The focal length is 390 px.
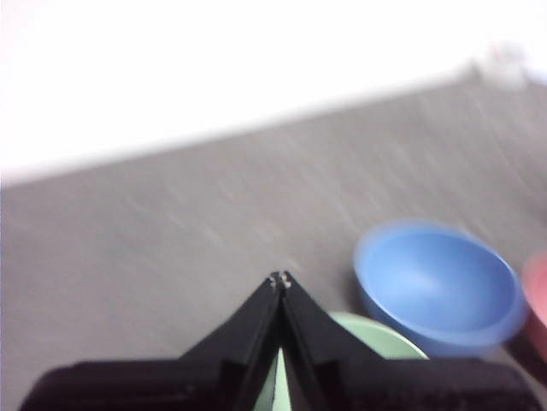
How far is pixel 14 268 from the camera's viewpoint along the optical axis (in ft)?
1.755

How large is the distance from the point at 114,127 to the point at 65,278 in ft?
1.199

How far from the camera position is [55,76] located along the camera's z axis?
684 millimetres

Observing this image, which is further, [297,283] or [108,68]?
[108,68]

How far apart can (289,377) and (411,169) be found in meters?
0.636

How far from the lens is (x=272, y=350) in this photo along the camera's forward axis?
0.110 meters

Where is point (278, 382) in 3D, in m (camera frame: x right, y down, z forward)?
(-0.002, 0.154, 0.340)

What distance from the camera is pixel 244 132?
0.857m

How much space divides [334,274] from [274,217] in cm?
14.8

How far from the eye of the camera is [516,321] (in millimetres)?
340

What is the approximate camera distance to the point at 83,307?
469 millimetres

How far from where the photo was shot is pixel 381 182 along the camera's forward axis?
0.662 meters

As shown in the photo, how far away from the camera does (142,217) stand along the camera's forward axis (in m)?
0.620

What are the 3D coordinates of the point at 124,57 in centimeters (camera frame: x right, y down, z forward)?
(-28.5, -27.1, 71.4)

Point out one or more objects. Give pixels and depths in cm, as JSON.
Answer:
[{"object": "green bowl", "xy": [376, 338], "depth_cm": 34.1}]

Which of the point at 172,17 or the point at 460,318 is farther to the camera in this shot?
the point at 172,17

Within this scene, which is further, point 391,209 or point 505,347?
point 391,209

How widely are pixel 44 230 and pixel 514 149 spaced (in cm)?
82.0
